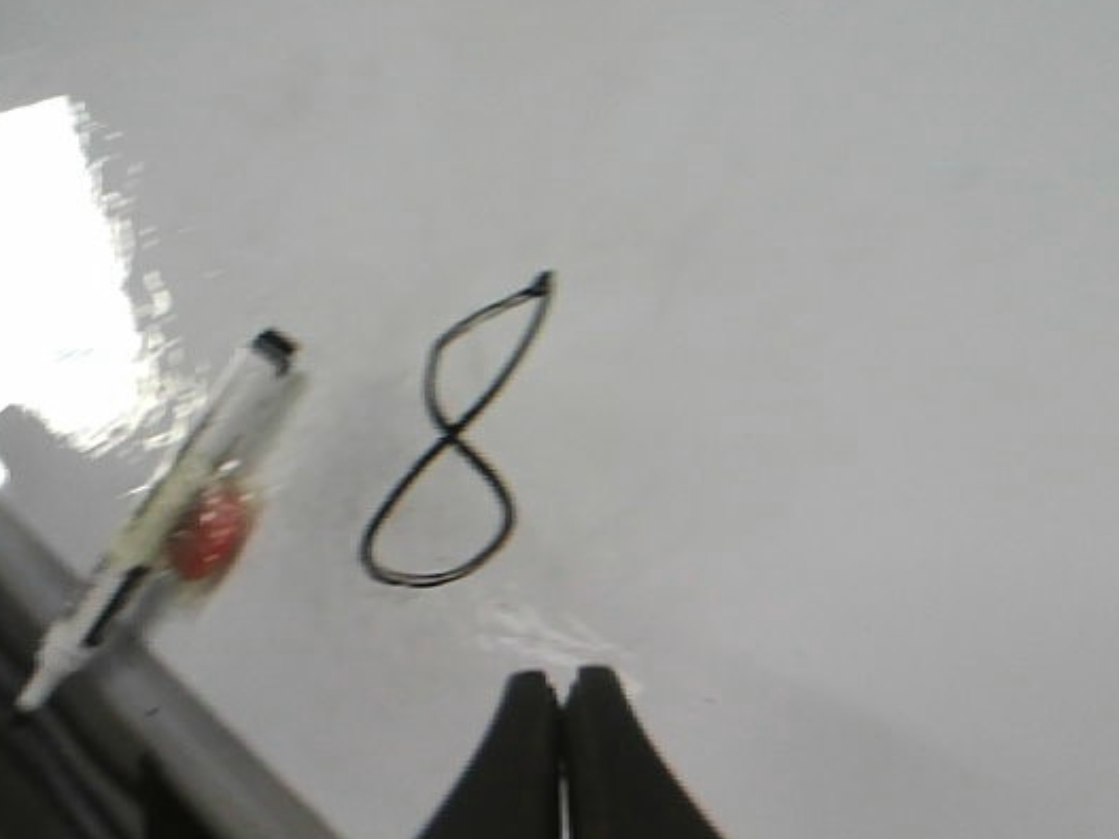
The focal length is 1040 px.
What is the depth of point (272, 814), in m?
0.28
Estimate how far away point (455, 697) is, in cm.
26.5
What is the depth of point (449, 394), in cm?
30.5
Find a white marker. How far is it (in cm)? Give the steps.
Location: (247, 394)
Edge pixels: (30, 711), (283, 339)
Span in pixels = sqrt((283 - 30)^2 + (711 - 339)^2) = 450 px
Physical span ≈ 13.6 cm
Depth = focal length * physical span / span in pixels = 1040 * 13.6 / 450 = 31.4 cm
